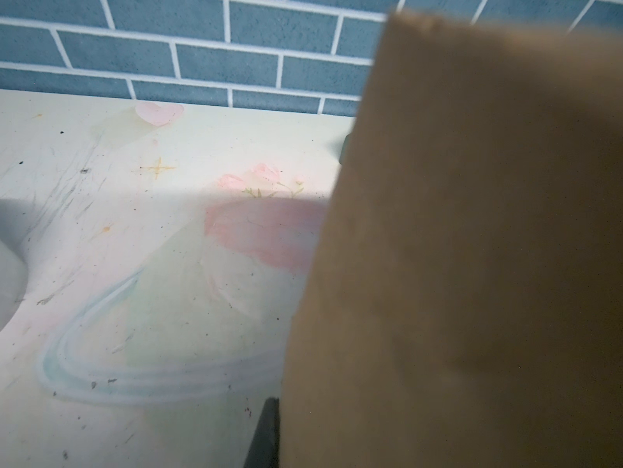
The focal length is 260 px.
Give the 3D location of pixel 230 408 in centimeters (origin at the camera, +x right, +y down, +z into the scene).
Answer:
(-4.5, 9.0, 13.5)

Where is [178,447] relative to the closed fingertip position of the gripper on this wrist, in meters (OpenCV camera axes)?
(-0.056, 0.043, 0.030)

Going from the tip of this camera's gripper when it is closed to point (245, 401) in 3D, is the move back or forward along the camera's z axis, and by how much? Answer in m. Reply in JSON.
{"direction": "forward", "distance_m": 0.050}

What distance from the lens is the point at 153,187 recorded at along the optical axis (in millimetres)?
223

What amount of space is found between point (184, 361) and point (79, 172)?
19.6cm

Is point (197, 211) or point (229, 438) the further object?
point (197, 211)

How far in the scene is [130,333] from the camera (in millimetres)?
147

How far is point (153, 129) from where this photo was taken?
0.898 feet

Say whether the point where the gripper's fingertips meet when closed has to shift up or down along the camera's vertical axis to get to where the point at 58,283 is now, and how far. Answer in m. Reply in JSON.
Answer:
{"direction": "up", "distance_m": 0.028}

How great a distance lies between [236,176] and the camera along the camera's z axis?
25.3 cm

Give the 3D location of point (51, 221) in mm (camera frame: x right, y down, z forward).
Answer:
(-201, -9, 182)

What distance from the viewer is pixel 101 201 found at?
203mm

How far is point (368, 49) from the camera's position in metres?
0.35

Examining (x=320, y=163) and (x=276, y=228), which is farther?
(x=320, y=163)

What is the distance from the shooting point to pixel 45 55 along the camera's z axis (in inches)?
11.38

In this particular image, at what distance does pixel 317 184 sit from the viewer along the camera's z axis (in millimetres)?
269

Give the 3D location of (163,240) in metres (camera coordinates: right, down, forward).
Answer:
(-0.116, 0.005, 0.192)

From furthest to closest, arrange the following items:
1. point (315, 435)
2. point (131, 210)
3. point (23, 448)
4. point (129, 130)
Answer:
point (129, 130) → point (131, 210) → point (23, 448) → point (315, 435)

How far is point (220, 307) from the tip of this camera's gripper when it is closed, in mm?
96

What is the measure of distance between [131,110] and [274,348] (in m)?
0.30

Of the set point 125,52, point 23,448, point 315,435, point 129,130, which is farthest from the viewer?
point 125,52

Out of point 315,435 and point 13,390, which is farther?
point 13,390

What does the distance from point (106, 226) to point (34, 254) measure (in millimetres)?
47

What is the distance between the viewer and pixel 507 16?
356mm

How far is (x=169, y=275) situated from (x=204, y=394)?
0.08m

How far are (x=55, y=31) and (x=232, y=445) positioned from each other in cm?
42.4

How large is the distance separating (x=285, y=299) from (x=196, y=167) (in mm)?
155
